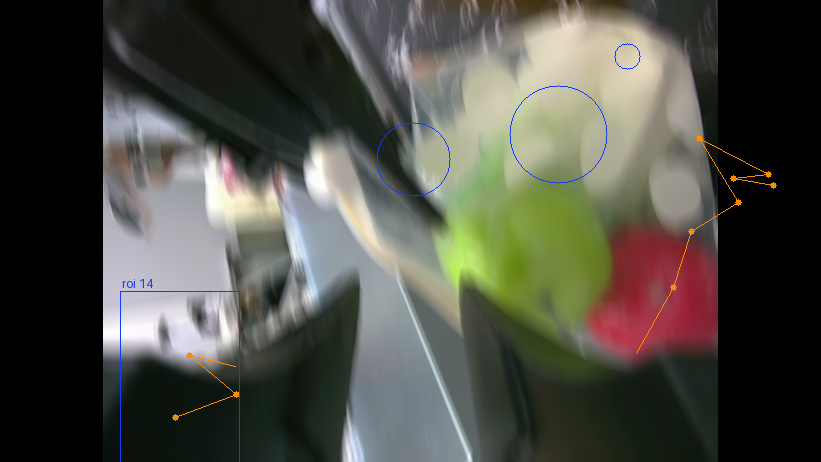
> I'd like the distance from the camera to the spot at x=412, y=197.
6.0 inches
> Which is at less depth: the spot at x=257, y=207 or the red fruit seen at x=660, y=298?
the red fruit seen at x=660, y=298
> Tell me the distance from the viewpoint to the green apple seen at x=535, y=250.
6.4 inches
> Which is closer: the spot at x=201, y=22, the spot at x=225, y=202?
the spot at x=201, y=22
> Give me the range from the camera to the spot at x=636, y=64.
6.8 inches
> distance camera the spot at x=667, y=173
7.0 inches
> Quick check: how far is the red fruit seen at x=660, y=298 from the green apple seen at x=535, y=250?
2.5 inches
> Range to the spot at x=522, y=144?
6.7 inches
